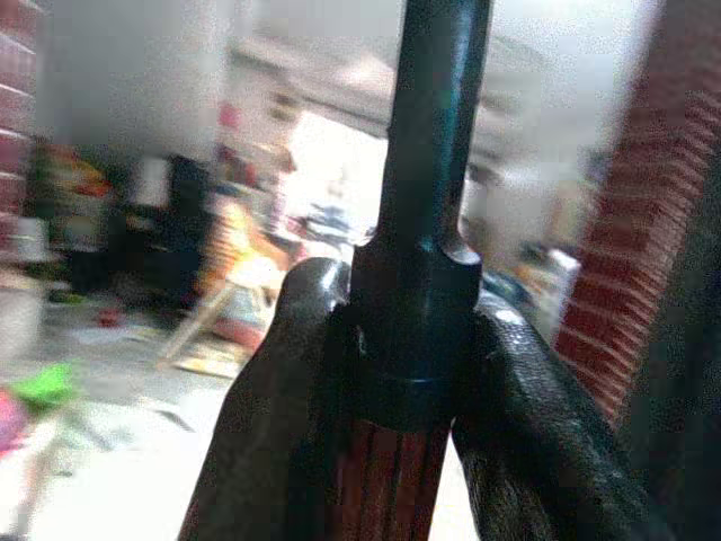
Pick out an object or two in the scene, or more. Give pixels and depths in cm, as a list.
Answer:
- handle (411, 327): 7.1 cm

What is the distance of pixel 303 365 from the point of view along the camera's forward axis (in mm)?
64

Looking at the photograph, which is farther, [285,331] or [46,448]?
[46,448]

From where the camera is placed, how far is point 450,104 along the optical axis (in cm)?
6.5

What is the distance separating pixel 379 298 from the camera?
0.072 metres

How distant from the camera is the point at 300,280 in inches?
3.18

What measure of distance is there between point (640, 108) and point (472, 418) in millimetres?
932

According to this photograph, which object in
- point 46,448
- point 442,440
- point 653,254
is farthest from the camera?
point 46,448

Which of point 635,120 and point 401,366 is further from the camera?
point 635,120

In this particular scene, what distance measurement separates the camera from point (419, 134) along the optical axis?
2.59 inches

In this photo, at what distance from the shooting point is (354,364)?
0.078 meters

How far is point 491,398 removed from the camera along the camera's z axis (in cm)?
6.7

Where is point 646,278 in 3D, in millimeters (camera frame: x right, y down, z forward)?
(433, 19, 702)

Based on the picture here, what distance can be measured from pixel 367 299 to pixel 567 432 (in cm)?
3.4

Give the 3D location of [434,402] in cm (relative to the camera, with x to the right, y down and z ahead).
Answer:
(1.2, 2.3, 7.6)

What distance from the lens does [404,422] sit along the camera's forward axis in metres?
0.077
